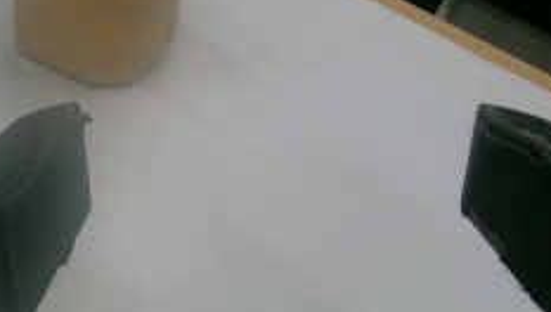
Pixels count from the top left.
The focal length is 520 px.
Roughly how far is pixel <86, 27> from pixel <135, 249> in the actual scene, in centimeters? 9.9cm
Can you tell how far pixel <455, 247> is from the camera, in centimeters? 23.4cm
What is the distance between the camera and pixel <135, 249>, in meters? 0.178m
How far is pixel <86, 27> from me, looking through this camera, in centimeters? 21.1cm
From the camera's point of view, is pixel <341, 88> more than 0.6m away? no
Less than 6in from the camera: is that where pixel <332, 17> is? no
